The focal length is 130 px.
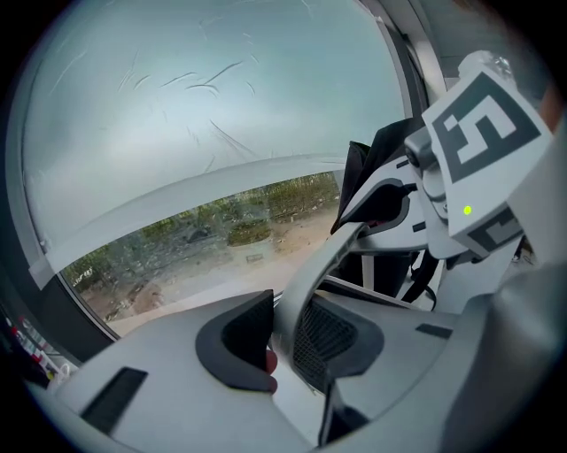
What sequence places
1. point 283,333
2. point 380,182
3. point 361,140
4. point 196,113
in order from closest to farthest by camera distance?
1. point 283,333
2. point 380,182
3. point 196,113
4. point 361,140

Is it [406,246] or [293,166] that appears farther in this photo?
[293,166]

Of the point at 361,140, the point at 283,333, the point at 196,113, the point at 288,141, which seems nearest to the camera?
the point at 283,333

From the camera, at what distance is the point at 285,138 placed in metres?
0.245

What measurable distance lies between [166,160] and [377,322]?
29.6cm

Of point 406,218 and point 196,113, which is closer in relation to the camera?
point 406,218

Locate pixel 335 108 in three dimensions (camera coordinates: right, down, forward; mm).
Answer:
(137, -320, 281)

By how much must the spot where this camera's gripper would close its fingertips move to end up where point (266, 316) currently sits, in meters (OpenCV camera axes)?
(-0.021, 0.010, -0.026)

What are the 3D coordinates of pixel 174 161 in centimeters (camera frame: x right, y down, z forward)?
(-17.5, -10.2, 16.4)

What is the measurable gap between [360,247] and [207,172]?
0.245 m

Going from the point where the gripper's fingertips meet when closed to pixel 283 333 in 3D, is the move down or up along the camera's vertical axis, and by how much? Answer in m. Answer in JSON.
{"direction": "down", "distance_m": 0.027}

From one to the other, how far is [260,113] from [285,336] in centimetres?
31.9

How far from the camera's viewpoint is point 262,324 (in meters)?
0.079

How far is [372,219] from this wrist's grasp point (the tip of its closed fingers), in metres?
0.130

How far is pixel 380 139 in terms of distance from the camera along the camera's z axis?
19.8 cm

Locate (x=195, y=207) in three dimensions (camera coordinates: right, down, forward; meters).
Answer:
(-0.154, -0.032, 0.205)

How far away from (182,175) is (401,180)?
11.30 inches

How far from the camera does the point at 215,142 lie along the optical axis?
0.614 ft

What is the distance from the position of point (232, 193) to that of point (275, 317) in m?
0.208

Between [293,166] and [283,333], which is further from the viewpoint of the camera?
[293,166]

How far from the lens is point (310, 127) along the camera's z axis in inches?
10.40

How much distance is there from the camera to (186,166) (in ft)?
0.581

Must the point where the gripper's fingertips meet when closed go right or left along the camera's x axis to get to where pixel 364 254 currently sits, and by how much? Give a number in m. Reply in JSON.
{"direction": "right", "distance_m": 0.075}

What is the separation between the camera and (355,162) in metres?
0.253

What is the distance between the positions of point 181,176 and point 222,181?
2.76 inches

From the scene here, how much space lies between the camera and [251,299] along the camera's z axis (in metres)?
0.082

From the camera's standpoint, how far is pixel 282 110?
8.66 inches
